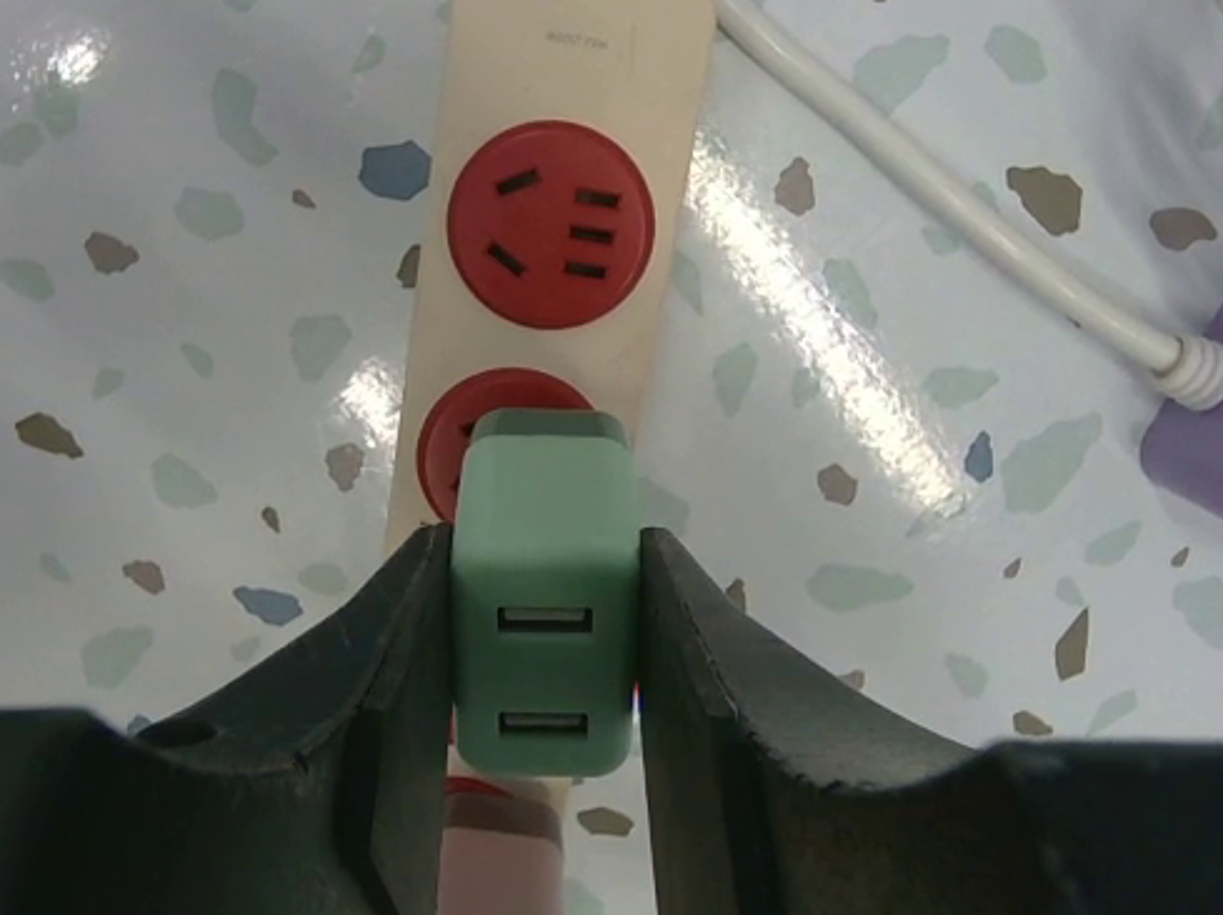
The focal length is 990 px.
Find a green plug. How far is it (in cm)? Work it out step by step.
Position in the image: (548, 511)
Edge pixels: (546, 411), (546, 773)
Size in pixels = 773 - 411 = 362 px
Physical size ≈ 5.3 cm
Depth = focal length * physical size / size in pixels = 990 * 5.3 / 362 = 14.5 cm
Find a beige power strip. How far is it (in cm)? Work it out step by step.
Position in the image: (576, 31)
Edge pixels: (425, 236), (668, 267)
Size in pixels = sqrt((668 - 425)^2 + (267 - 236)^2) = 245 px
Physical size ≈ 4.4 cm
Depth = focal length * physical size / size in pixels = 990 * 4.4 / 245 = 17.8 cm
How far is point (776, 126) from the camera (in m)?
0.20
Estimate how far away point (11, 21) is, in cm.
19.4
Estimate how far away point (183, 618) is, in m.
0.23
